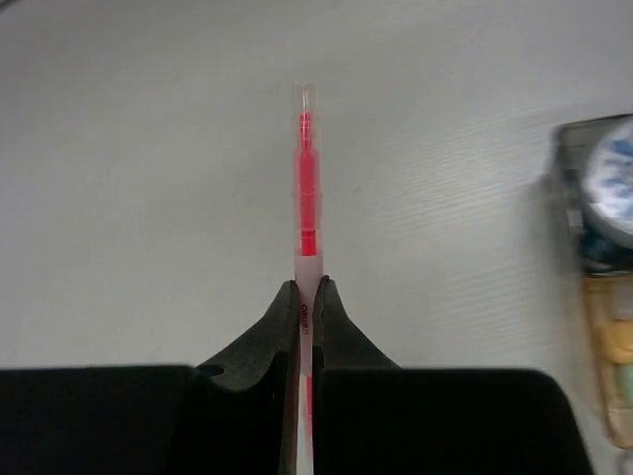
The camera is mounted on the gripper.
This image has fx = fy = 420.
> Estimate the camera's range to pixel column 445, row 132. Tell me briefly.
The depth of pixel column 445, row 132 is 29.4 centimeters.
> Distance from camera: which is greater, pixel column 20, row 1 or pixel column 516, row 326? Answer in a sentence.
Comparing pixel column 516, row 326 and pixel column 20, row 1, the more distant object is pixel column 20, row 1.
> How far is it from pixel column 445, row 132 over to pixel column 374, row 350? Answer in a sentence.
Taking depth into account, pixel column 445, row 132 and pixel column 374, row 350 are 24.4 centimeters apart.
